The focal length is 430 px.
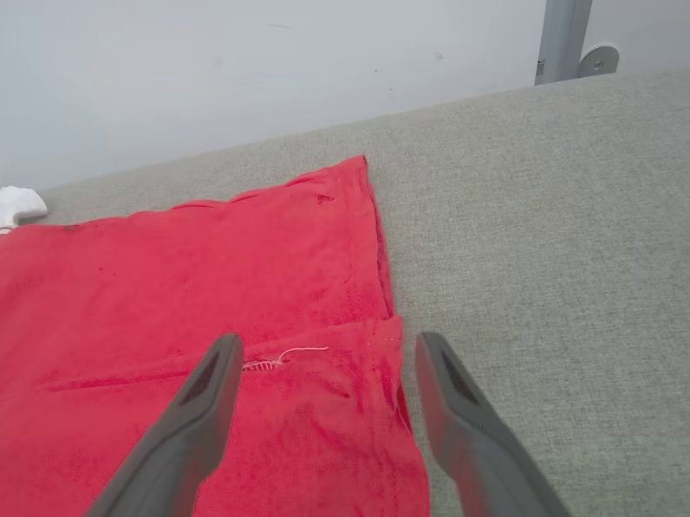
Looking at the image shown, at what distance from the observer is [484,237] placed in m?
0.244

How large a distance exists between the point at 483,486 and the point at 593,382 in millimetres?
143

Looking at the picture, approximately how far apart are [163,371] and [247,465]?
0.069 meters

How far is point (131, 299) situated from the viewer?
256 mm

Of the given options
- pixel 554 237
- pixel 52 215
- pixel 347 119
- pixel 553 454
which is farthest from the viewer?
pixel 347 119

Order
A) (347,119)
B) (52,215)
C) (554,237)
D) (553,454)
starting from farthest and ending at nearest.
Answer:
1. (347,119)
2. (52,215)
3. (554,237)
4. (553,454)

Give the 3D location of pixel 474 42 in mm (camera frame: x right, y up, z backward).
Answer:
(140, 234, -474)

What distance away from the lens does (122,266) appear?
0.275 meters

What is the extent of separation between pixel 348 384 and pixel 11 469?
0.549ft

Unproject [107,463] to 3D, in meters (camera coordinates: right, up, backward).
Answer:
(-0.106, -0.092, -0.182)

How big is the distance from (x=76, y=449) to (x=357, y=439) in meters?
0.132

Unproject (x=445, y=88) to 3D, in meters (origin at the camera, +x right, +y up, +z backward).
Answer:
(0.117, 0.199, -0.513)

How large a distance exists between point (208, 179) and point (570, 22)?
42.6cm

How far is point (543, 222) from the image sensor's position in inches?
9.63

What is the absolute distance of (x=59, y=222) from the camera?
342 millimetres

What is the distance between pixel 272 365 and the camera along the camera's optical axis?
0.203m

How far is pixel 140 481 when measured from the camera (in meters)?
0.064

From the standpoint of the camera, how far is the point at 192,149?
55.0 centimetres

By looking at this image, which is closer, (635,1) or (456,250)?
(456,250)

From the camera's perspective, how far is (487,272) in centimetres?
22.9

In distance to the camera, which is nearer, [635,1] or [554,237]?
[554,237]

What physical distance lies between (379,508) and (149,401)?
117mm

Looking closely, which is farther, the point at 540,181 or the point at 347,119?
the point at 347,119
